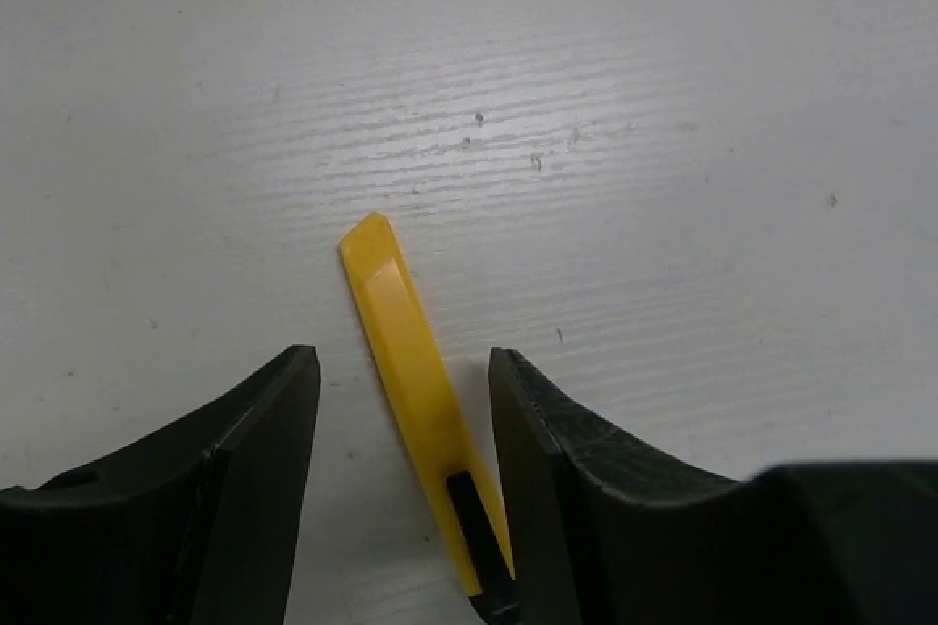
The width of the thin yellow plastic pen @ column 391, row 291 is 1.5 cm.
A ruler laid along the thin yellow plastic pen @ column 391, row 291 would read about 10.1 cm.
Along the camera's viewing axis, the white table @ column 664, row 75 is 16.7 cm out.
